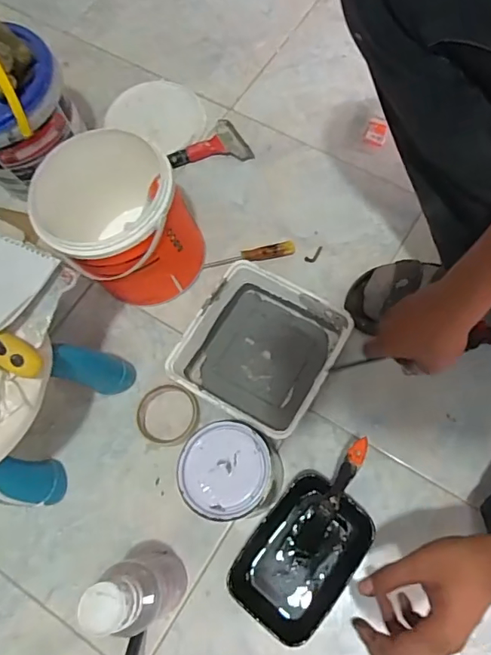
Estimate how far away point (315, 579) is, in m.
0.597
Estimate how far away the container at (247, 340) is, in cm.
70.1
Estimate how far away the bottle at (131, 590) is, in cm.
55.6
